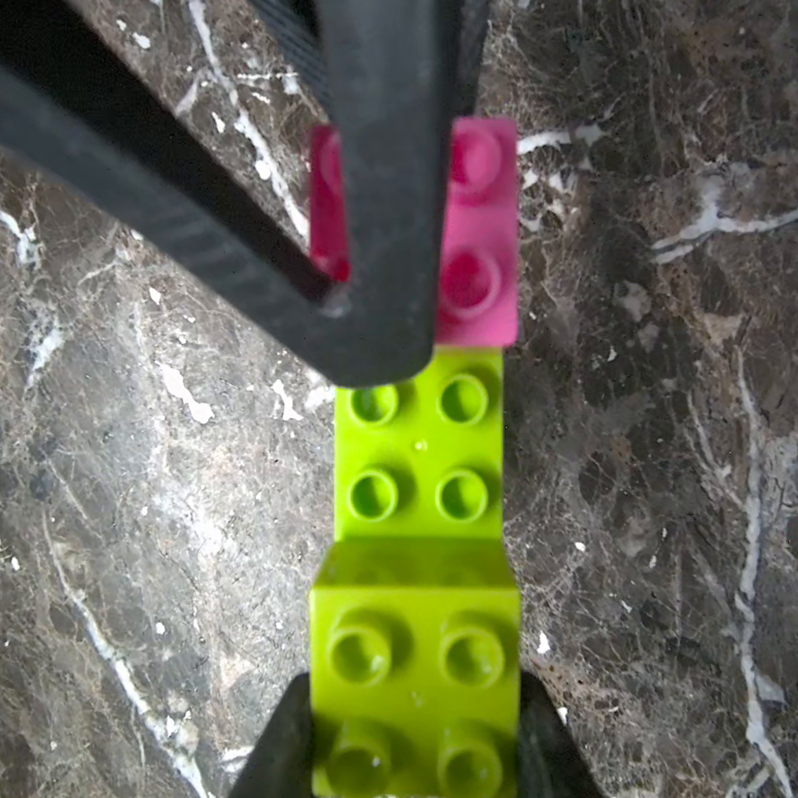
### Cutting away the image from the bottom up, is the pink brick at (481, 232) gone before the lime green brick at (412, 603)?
no

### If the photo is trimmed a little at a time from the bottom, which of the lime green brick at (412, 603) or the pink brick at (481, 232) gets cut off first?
the lime green brick

